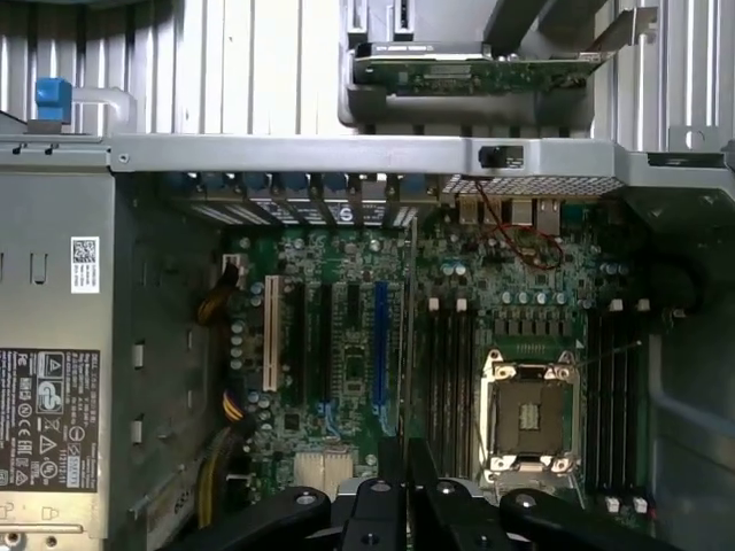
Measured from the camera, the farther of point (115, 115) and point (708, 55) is point (708, 55).
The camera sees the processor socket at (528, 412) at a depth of 34.7 centimeters.
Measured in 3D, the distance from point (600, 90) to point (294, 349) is 32.6 centimeters.
